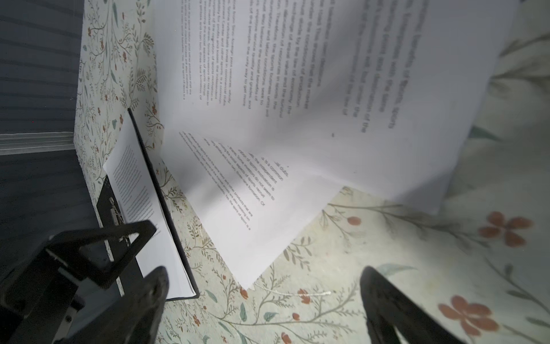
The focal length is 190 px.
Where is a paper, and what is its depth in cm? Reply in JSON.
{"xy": [344, 89], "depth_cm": 11.4}
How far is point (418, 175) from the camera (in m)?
0.099
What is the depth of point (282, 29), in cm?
13.2
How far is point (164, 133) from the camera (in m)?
0.264
